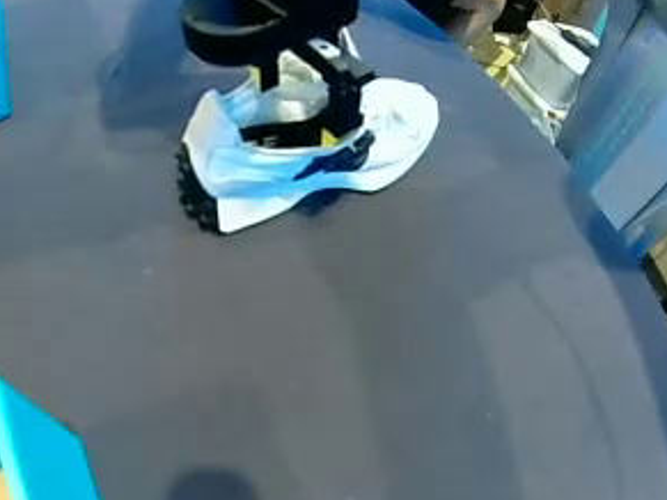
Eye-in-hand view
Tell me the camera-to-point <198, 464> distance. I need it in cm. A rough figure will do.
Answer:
Point <198, 464> sits about 31 centimetres away.
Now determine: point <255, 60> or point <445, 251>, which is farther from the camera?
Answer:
That would be point <445, 251>.
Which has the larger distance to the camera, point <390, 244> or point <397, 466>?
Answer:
I think point <390, 244>.
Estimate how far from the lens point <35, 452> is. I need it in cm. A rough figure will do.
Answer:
20 centimetres, roughly.
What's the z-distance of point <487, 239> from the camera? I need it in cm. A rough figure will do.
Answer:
I'd estimate 49 centimetres.
